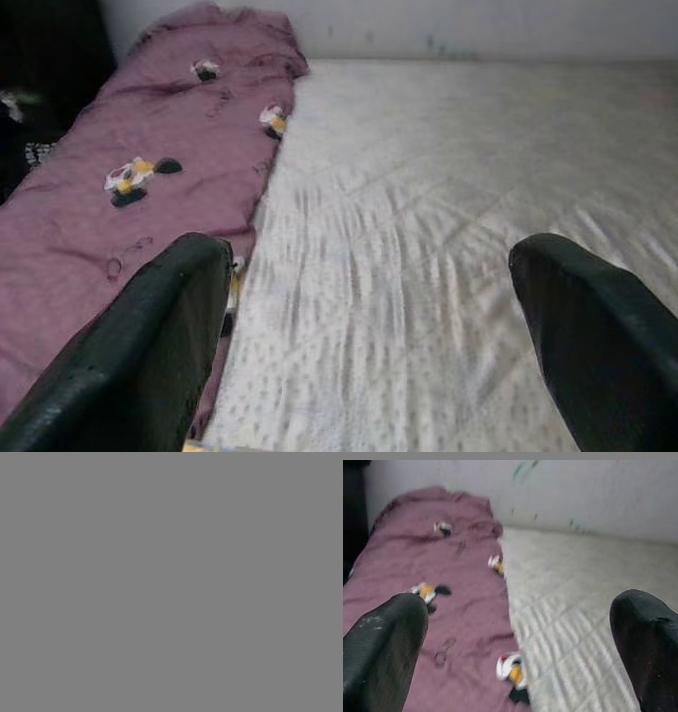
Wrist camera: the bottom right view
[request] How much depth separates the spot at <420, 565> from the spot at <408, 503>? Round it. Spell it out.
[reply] Twelve inches.
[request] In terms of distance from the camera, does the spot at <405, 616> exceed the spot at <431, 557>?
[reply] Nope.
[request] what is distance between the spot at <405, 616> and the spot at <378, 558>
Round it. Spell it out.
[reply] Thirty-five inches.
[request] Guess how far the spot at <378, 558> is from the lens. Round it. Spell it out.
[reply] Thirty-five inches.
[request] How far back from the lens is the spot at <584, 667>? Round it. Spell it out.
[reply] Twenty-six inches.
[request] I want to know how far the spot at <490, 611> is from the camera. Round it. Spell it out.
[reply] Twenty-nine inches.
